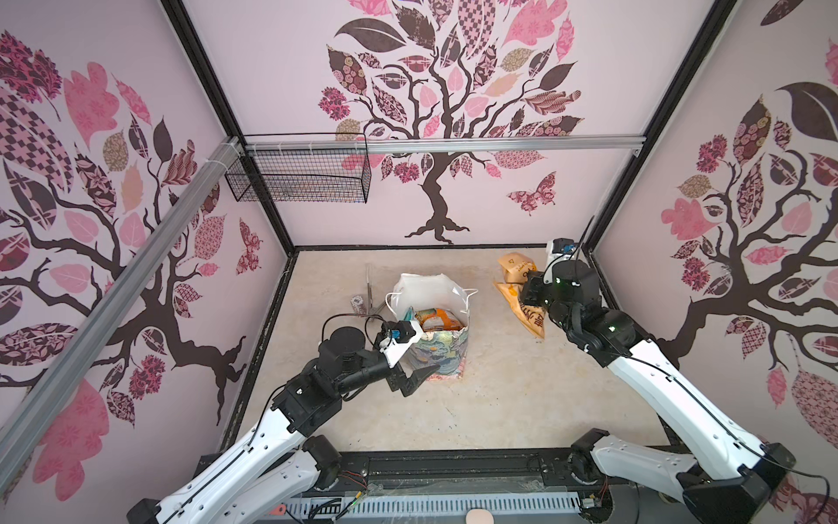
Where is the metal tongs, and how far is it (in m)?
(369, 287), 1.095 m
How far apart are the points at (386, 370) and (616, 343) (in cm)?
38.4
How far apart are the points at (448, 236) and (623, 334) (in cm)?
83.0
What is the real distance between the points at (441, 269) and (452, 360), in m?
0.44
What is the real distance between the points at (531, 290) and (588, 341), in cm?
16.8
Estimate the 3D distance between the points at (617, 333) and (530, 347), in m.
0.49
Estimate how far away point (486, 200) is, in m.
1.14
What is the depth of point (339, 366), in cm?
50.5
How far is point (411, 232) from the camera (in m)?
1.24
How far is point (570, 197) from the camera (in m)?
1.15
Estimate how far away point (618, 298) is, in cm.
113.2
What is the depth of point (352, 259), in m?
1.21
